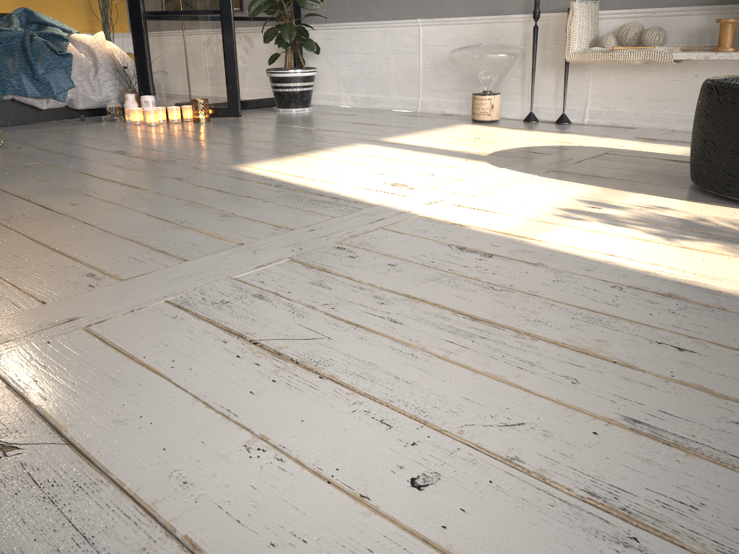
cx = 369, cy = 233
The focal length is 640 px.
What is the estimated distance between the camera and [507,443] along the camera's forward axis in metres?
0.77

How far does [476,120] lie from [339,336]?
283 centimetres

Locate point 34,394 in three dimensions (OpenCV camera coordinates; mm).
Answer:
(-476, 229, 906)

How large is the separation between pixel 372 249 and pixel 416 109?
9.84 ft

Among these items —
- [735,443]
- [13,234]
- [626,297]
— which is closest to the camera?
[735,443]

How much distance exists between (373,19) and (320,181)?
2.58m

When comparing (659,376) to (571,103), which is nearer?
(659,376)

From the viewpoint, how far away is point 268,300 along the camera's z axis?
122 centimetres

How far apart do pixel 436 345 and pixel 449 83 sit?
11.0ft

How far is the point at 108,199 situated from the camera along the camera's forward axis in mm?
2050

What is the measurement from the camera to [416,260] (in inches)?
56.1

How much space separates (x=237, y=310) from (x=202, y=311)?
64 millimetres

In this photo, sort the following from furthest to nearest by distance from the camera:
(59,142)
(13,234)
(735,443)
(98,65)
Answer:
(98,65) > (59,142) > (13,234) > (735,443)

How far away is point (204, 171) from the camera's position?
2.47m

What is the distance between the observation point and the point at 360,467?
29.0 inches

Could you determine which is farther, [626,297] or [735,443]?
[626,297]

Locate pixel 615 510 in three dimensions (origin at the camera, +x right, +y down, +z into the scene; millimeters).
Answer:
(255, 287, 662)

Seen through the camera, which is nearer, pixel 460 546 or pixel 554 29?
pixel 460 546

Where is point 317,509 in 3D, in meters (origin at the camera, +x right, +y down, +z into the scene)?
(-0.05, 0.29, 0.67)

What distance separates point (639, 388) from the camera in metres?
0.89

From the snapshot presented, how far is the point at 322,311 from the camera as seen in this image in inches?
46.1

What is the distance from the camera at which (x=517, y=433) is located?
79 centimetres

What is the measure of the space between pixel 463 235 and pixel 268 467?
96 cm
